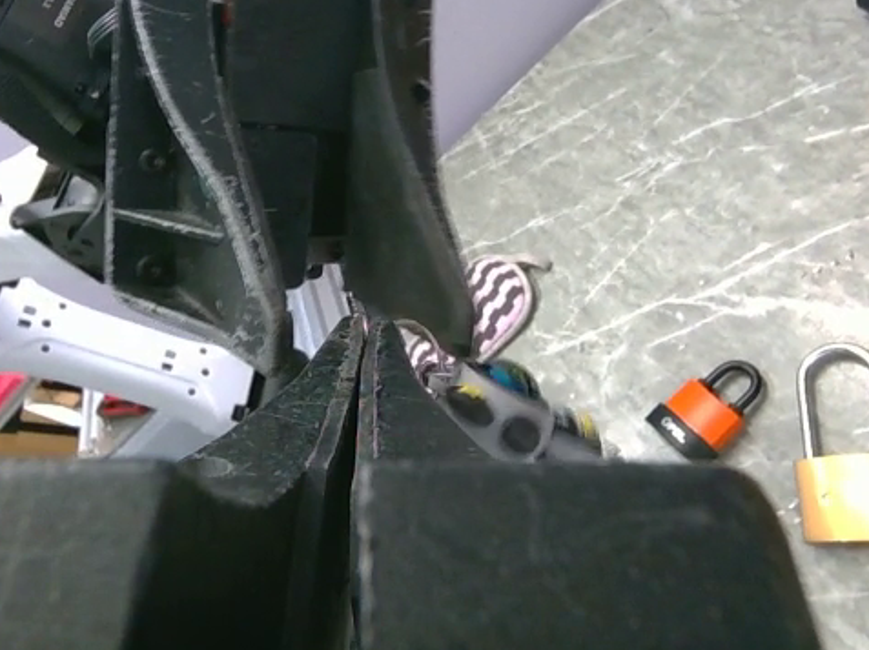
Out of the orange padlock at 695,419 and the brass padlock at 857,497, closest to the camera is the brass padlock.
Measured along its longest side, the orange padlock at 695,419 is about 2.9 in.
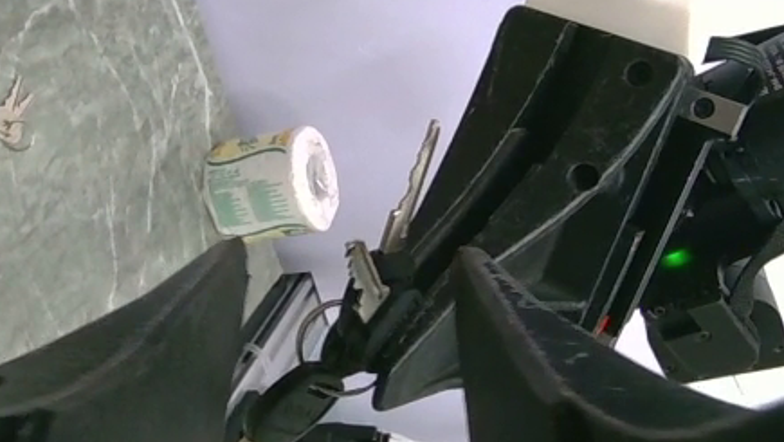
Out of the paper roll at 269,184 and the thin key at 363,269, closest to the camera is the thin key.
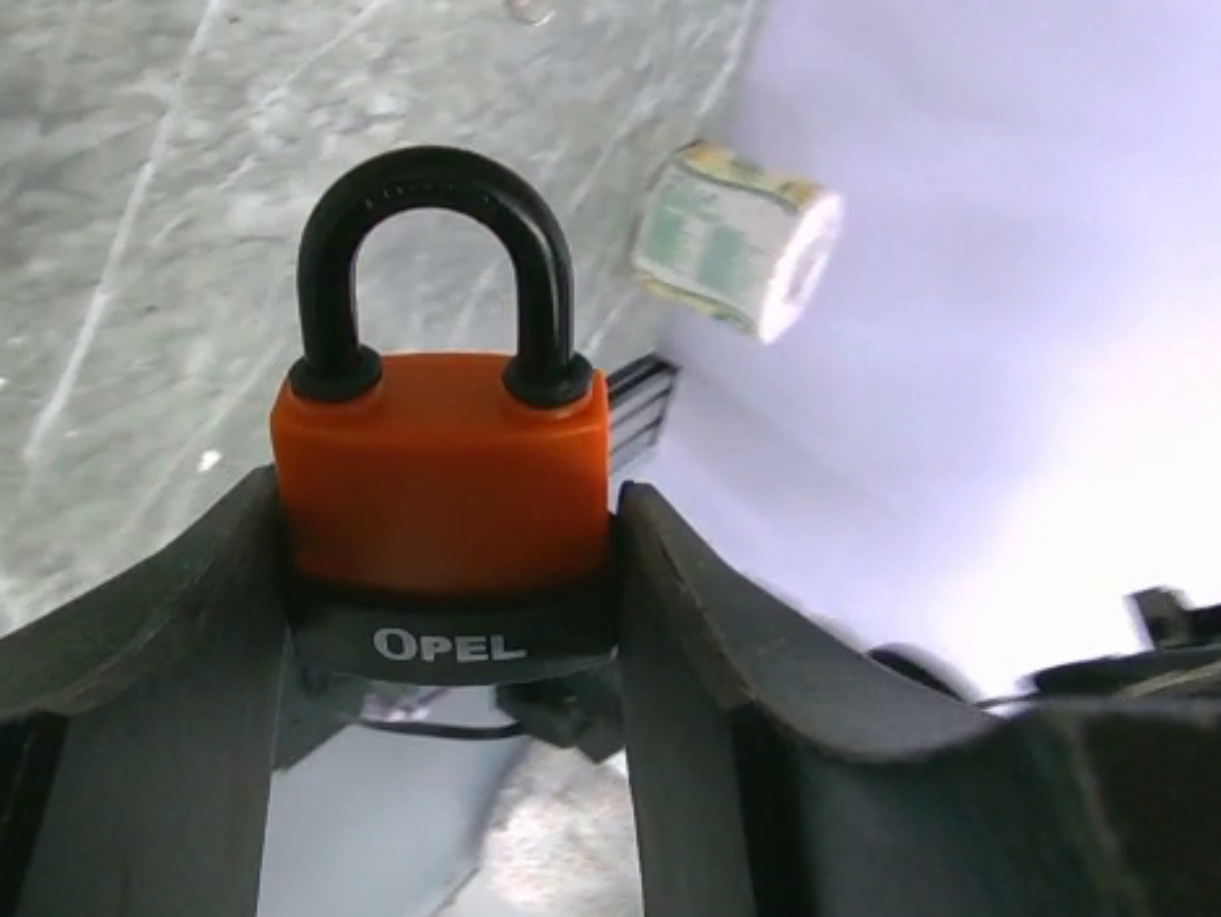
Out of the paper roll at 736,240 and the orange padlock at 442,474, closest to the camera is the orange padlock.
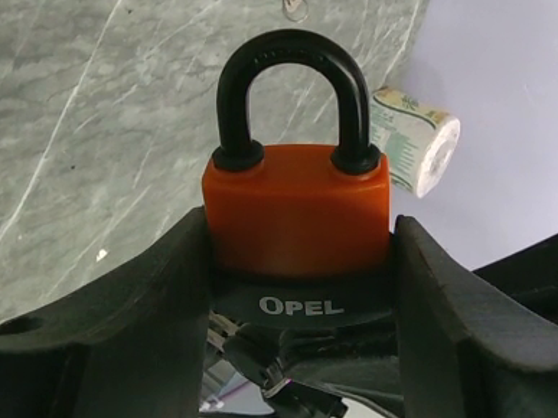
Out of the paper roll at 415,134 and the black shackle at 355,156, closest to the camera is the black shackle.
